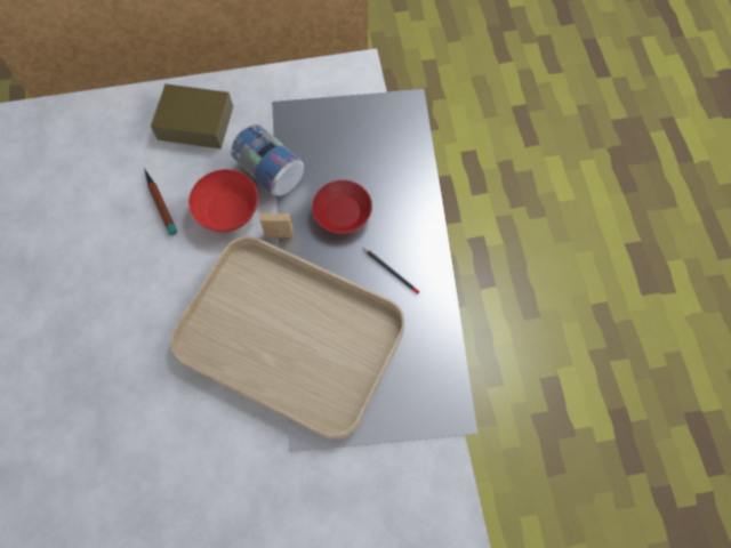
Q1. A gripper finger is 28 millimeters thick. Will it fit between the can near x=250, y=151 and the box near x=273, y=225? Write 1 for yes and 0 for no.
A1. 1

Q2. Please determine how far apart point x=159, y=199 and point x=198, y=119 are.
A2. 156 millimeters.

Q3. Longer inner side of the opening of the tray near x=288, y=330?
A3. 311 millimeters.

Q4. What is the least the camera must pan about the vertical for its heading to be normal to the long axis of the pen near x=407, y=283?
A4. 42 degrees.

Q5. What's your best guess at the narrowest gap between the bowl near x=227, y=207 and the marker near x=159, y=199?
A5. 41 millimeters.

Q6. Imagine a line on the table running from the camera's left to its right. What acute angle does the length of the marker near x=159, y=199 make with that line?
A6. 63 degrees.

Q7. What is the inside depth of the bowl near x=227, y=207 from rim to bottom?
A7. 39 millimeters.

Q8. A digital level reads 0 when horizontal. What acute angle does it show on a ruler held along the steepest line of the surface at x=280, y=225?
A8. 88 degrees.

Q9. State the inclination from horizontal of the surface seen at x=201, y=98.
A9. 0 degrees.

